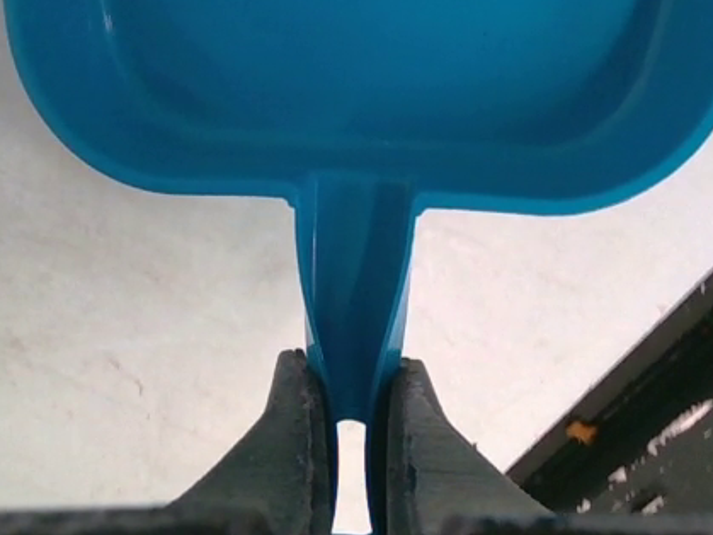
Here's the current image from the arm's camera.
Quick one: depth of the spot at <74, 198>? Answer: 184 mm
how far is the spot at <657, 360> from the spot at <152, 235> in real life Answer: 143 mm
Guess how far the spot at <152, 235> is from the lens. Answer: 188 mm
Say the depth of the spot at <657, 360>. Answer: 205 mm
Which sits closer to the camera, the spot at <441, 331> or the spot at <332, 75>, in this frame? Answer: the spot at <332, 75>
